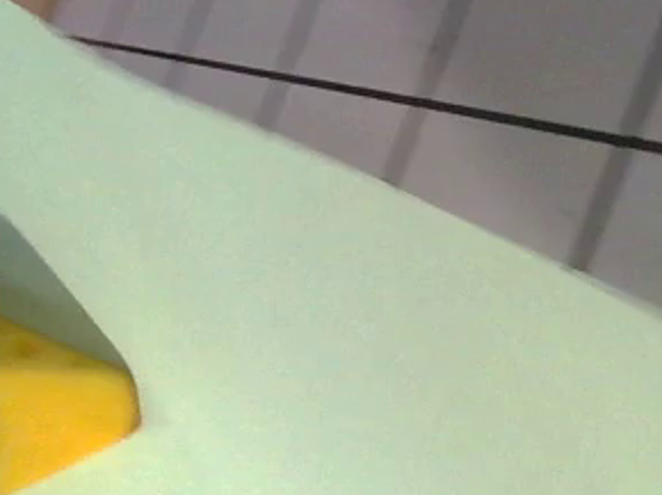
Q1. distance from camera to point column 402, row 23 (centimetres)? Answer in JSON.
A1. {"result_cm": 39.3}

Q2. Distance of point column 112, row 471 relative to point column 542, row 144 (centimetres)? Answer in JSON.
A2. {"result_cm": 18.9}

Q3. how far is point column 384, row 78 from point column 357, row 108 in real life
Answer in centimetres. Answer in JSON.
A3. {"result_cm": 1.8}

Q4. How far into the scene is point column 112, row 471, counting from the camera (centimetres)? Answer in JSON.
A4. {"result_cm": 21.5}

